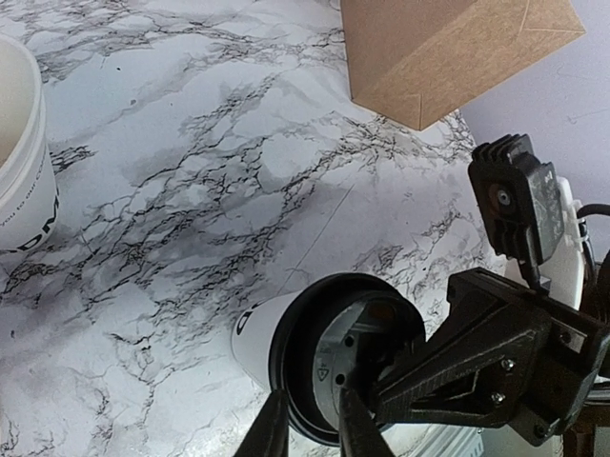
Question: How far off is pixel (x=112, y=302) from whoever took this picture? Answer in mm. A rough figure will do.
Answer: 189 millimetres

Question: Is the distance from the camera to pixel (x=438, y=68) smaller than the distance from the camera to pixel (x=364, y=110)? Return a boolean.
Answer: true

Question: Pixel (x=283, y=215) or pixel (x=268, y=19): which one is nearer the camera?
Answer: pixel (x=283, y=215)

